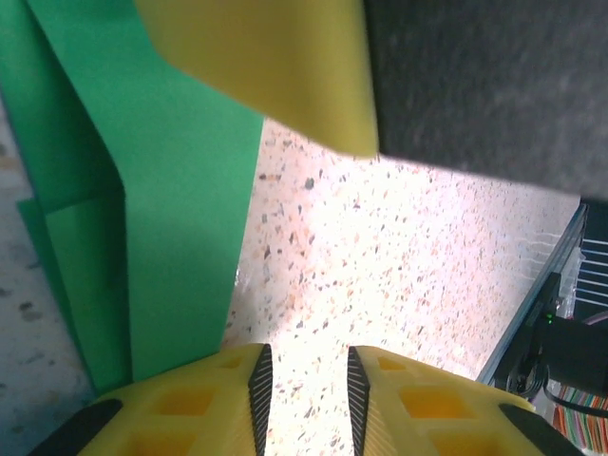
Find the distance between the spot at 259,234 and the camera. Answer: Close to 93 millimetres.
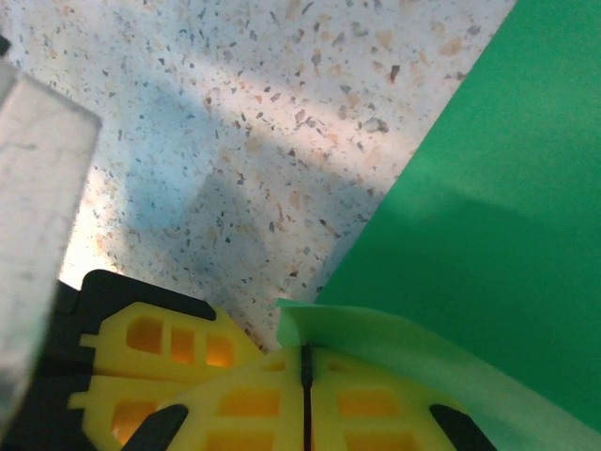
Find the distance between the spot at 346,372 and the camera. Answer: Close to 75 millimetres.
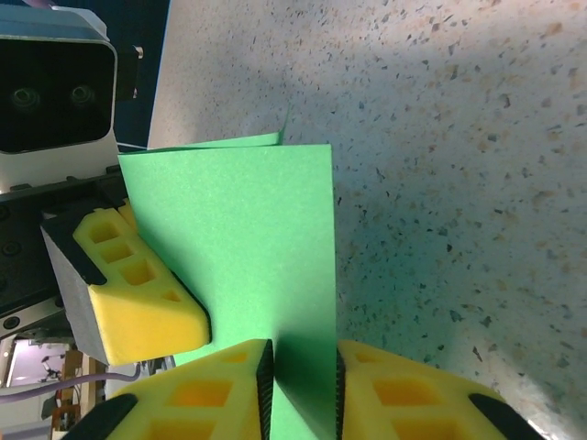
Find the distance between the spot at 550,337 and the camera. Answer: Close to 88 millimetres.
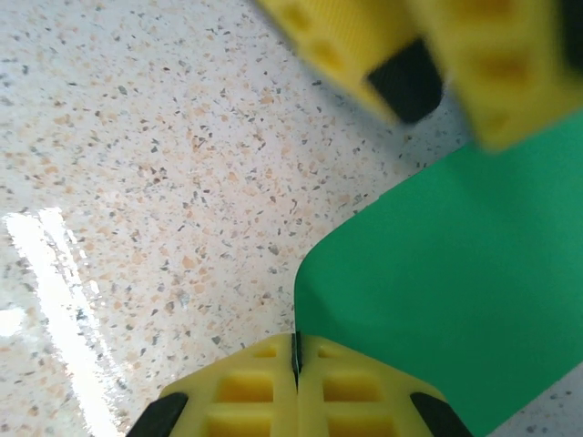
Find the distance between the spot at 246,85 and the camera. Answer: Close to 154 millimetres.
